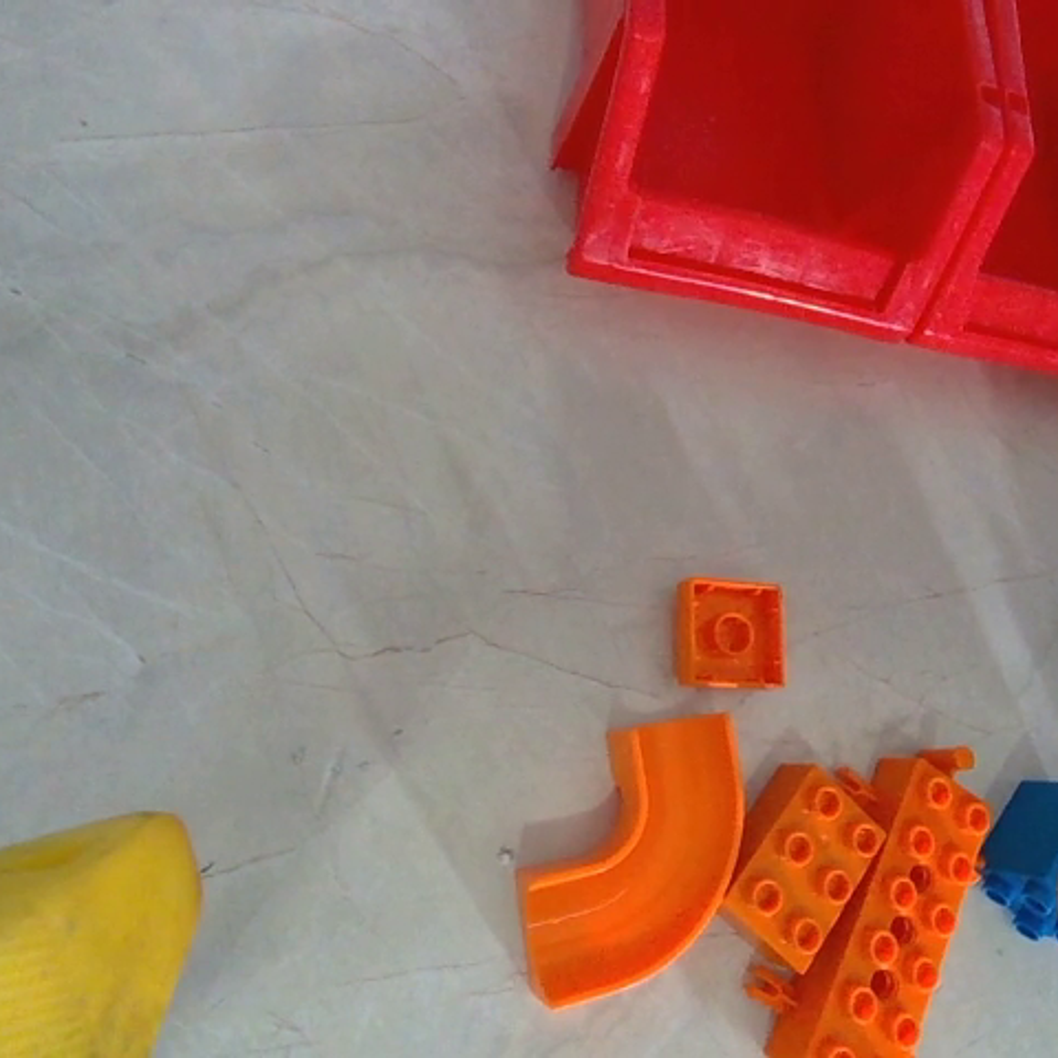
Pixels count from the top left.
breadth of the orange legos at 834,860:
3 cm.
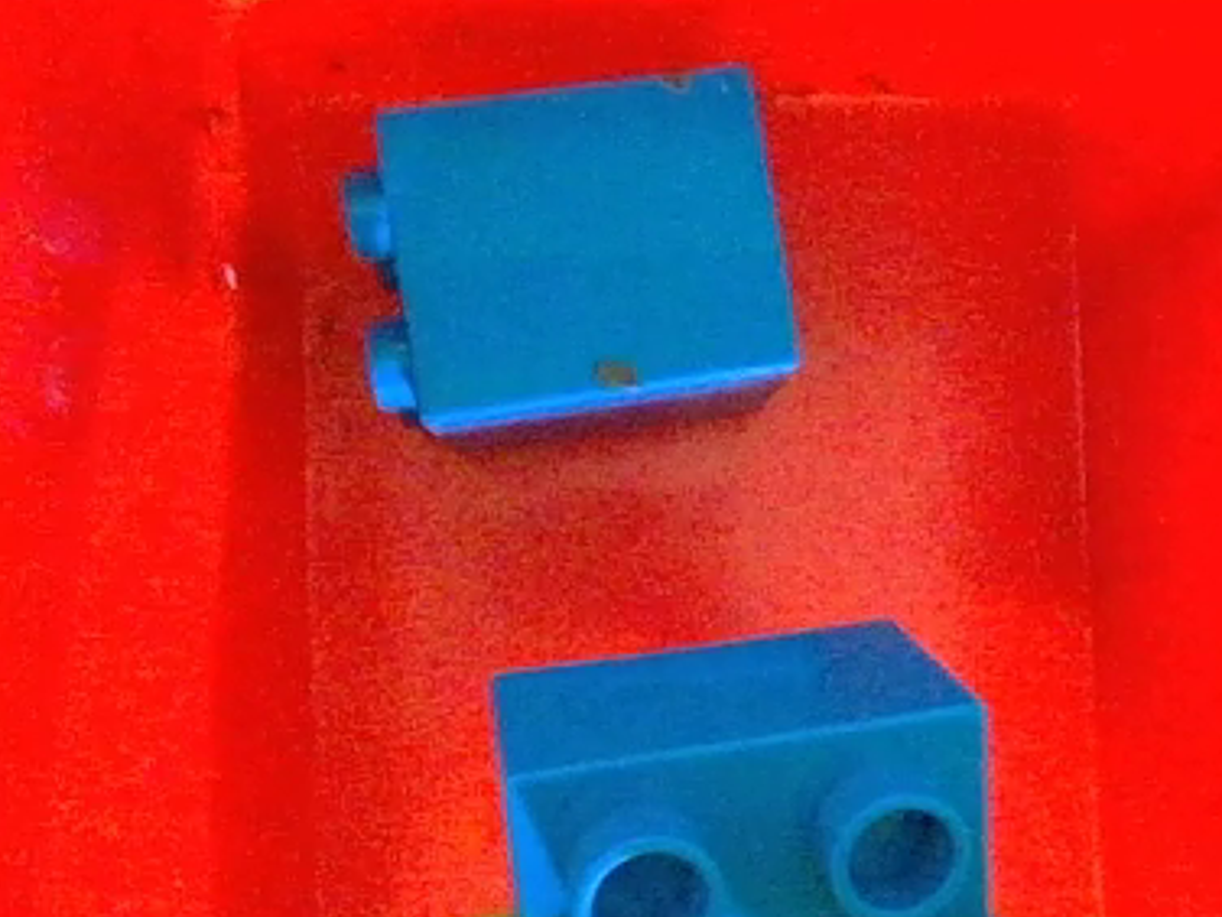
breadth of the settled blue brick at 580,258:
4 cm.
